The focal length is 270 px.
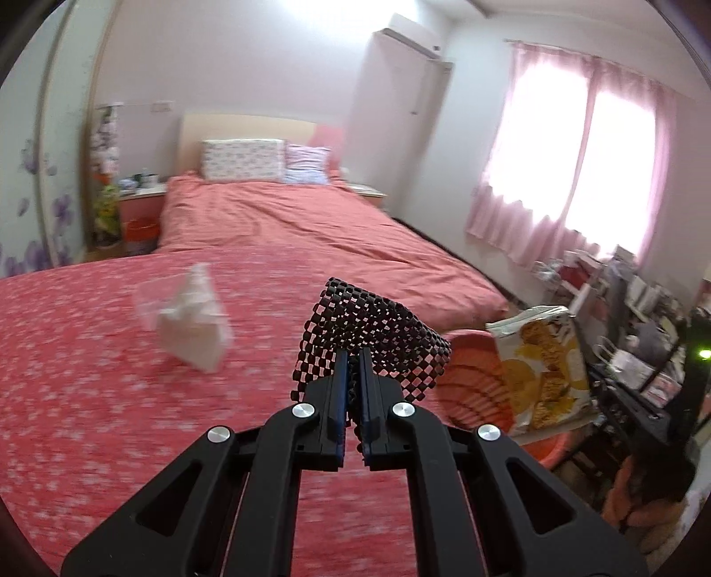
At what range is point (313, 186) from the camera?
213.6 centimetres

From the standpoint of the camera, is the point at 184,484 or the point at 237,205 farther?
the point at 237,205

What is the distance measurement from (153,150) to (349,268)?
1971 millimetres

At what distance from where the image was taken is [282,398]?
25.7 centimetres

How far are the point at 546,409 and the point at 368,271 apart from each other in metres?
0.94

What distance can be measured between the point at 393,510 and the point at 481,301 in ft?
3.67

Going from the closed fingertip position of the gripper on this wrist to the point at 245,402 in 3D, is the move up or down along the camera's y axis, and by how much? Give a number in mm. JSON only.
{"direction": "down", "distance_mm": 77}

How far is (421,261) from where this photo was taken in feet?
4.34

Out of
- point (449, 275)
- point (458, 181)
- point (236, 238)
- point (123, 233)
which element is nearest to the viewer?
point (236, 238)

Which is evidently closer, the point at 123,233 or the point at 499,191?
the point at 123,233

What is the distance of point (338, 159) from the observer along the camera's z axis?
244.4 cm

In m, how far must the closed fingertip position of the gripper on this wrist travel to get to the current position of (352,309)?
0.03

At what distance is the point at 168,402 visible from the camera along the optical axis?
0.21m

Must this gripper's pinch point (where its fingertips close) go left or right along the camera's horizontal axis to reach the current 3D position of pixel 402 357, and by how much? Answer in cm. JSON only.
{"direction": "right", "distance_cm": 2.4}

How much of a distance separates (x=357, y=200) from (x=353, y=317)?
204.5cm

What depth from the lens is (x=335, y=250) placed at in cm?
121.9

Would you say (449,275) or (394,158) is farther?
(394,158)

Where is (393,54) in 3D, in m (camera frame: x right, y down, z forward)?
(0.414, -2.486, 2.090)

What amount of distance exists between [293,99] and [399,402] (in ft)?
8.62

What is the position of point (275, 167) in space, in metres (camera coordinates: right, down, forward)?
(-0.632, -0.990, 2.003)

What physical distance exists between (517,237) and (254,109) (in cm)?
257.3

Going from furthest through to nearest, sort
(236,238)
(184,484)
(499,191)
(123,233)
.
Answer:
(499,191)
(123,233)
(236,238)
(184,484)

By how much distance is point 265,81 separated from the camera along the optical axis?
5.764 feet

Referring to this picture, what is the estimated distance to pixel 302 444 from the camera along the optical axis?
0.07 meters

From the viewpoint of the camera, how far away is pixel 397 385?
9.2cm

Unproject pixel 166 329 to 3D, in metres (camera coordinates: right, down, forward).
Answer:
(-0.199, 0.042, 0.241)

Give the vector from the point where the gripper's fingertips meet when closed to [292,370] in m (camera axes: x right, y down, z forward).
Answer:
(-0.068, 0.056, 0.162)
